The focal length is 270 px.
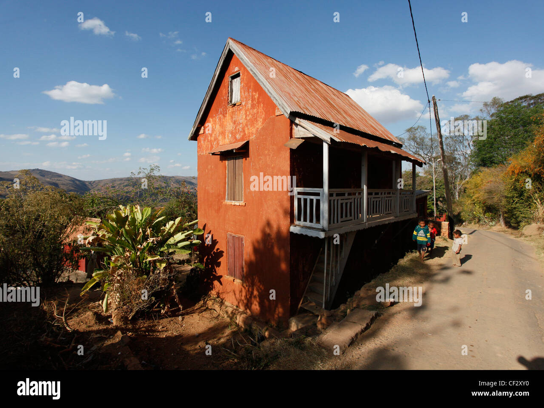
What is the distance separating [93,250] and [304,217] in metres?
6.21

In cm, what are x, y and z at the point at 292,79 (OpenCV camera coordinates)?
(72, -441, 943)

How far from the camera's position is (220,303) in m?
9.42

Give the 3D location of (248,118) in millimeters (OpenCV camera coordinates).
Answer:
(-762, -2744, 8534)

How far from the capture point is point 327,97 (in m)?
10.6

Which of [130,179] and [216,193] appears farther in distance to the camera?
[130,179]

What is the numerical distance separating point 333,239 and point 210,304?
527 cm

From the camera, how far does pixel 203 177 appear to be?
1063 centimetres

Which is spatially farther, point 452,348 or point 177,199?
point 177,199

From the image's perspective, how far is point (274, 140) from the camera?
753cm

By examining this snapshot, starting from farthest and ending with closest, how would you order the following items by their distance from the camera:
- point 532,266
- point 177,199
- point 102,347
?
point 177,199, point 532,266, point 102,347

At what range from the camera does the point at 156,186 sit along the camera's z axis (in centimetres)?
1764

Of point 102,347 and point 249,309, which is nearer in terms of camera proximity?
point 102,347

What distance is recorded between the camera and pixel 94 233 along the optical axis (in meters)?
8.78

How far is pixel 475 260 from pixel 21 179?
54.7 ft

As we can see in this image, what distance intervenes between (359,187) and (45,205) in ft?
33.3

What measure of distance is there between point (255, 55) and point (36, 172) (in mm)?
56924

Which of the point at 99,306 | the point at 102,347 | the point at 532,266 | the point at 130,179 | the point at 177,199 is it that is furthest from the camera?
the point at 130,179

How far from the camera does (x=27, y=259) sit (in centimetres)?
757

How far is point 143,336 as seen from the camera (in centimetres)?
742

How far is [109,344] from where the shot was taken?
630 centimetres

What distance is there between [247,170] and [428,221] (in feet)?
42.0

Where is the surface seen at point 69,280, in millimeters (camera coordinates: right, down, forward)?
(-7280, 2733, 9604)
